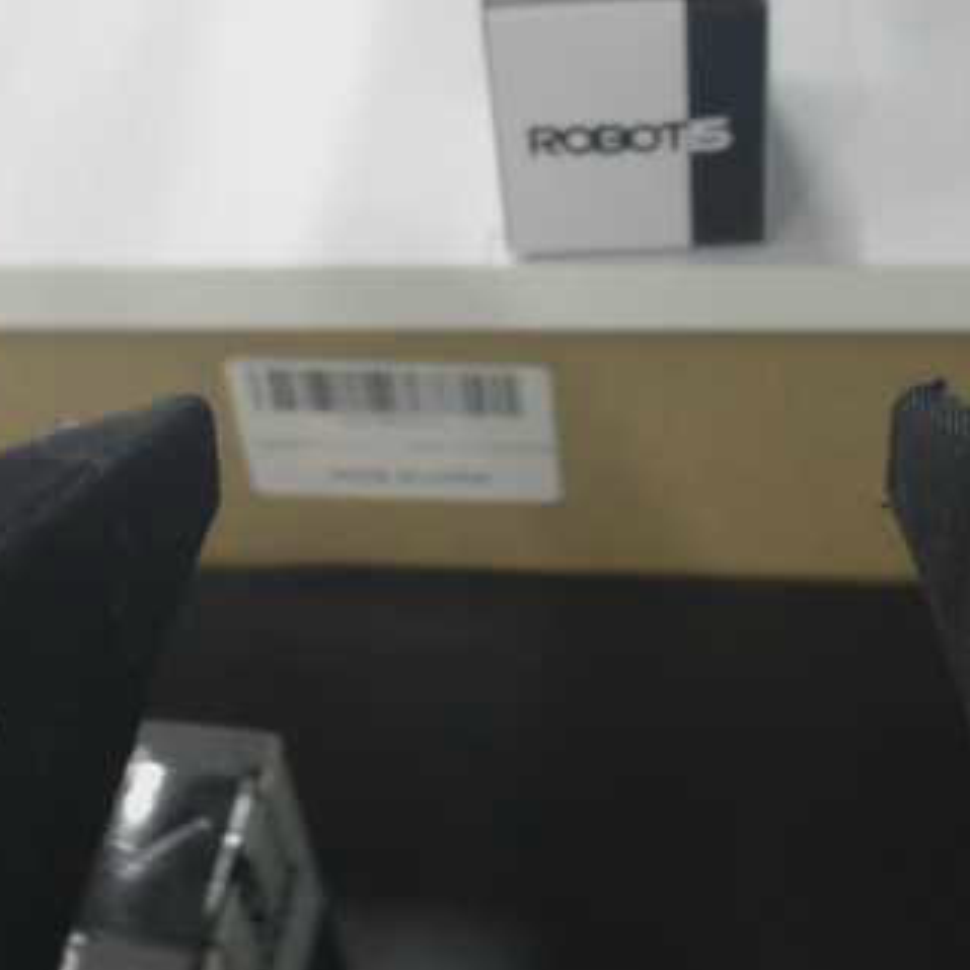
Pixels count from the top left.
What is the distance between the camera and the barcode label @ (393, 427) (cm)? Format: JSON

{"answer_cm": 42.6}

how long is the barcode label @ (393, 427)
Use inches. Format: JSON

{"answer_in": 2.8}

